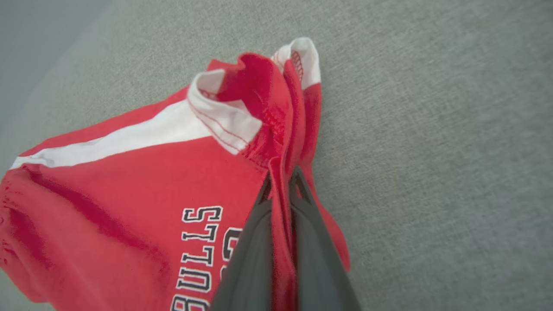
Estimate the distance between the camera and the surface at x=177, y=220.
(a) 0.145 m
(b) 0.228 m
(a) 0.145 m
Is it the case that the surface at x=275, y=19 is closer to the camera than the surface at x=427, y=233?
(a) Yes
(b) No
(b) No
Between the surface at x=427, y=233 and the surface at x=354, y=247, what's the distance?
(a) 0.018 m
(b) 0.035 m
(b) 0.035 m
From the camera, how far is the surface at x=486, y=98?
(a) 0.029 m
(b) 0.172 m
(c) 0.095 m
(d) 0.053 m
(c) 0.095 m
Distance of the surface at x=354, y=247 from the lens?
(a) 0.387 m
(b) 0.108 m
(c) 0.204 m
(b) 0.108 m
